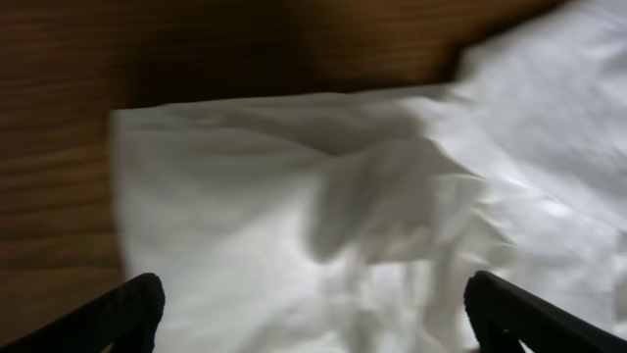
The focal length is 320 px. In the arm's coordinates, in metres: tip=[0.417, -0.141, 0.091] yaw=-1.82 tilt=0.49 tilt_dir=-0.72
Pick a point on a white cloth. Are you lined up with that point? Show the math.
White cloth: at (310, 230)
Spot straight below the gripper: (278, 232)
Error right in the image: about 0.017 m
Error up in the image: about 0.000 m
Image right, in the arm's axes = (cos(yaw), sin(yaw)) = (cos(-1.82), sin(-1.82)) = (-0.247, -0.969)
Image up, in the arm's axes = (-sin(yaw), cos(yaw)) = (0.969, -0.247)
Move = error right * image right + error up * image up = 0.017 * (-0.247, -0.969) + 0.000 * (0.969, -0.247) = (-0.004, -0.016) m
Target = tip + move = (0.417, -0.141) + (-0.004, -0.016) = (0.413, -0.157) m
Distance to move = sqrt((-0.004)^2 + (-0.016)^2) = 0.016 m
Lined up (within 0.02 m)? 0.016 < 0.02, so yes
